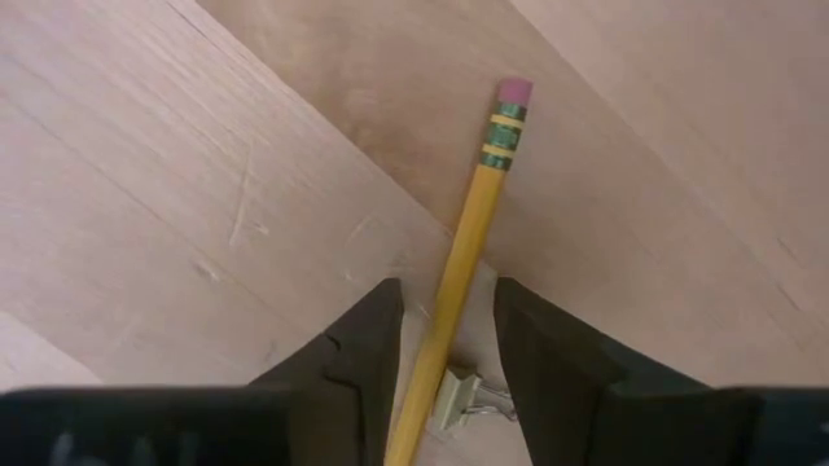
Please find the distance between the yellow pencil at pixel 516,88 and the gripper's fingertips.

0.054 metres

